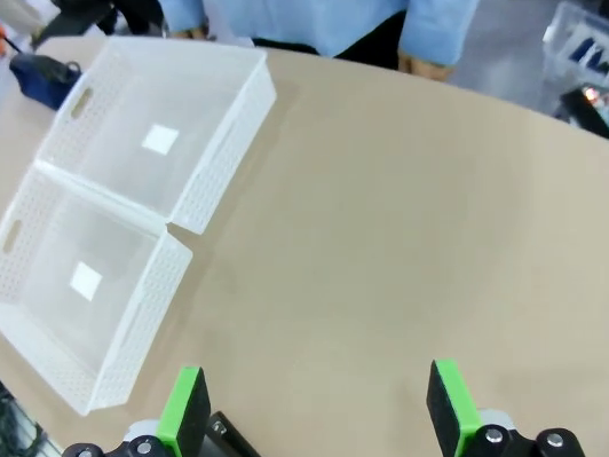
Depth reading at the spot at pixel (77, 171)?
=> The depth is 55.1 cm.
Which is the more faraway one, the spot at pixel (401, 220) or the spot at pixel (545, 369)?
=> The spot at pixel (401, 220) is the farther one.
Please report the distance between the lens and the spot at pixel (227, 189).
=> Depth: 46.7 cm.
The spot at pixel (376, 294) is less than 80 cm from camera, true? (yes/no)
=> yes
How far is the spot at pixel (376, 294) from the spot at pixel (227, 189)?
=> Straight line: 20.6 cm.
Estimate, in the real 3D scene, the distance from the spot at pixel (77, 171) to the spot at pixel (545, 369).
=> Roughly 63.9 cm in a straight line.
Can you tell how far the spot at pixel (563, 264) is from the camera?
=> Maybe 34.1 cm.
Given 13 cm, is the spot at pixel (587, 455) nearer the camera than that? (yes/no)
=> no
